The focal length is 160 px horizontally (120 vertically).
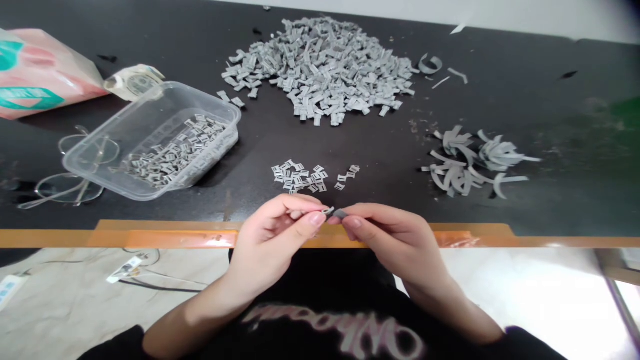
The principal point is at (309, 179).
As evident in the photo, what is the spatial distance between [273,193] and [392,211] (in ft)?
0.508

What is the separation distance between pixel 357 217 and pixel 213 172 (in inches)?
8.55

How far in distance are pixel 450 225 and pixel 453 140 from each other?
188mm

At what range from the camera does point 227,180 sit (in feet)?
0.751

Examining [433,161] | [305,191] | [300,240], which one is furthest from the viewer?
[433,161]

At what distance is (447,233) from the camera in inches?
9.08

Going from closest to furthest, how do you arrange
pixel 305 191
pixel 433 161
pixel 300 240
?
pixel 300 240, pixel 305 191, pixel 433 161

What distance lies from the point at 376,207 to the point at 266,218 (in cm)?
9.5

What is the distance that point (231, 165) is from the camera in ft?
0.775

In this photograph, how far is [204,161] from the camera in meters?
0.208

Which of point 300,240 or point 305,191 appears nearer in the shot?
point 300,240

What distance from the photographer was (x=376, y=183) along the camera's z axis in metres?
0.244

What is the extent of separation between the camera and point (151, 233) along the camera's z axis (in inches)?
34.39

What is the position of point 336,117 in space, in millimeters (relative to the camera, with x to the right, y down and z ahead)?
(45, -138, 262)

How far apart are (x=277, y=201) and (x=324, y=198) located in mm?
108

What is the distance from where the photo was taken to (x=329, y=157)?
248mm

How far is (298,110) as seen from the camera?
25.9 cm

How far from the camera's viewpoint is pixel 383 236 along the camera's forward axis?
0.124 m

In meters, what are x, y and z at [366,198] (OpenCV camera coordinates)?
(0.087, 0.037, 0.237)

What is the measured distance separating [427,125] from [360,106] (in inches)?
5.05

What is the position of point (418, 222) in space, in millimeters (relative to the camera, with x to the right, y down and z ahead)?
(89, 47, 129)

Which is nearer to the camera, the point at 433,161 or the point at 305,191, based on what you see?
the point at 305,191

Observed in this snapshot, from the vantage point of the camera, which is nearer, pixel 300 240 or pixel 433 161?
pixel 300 240
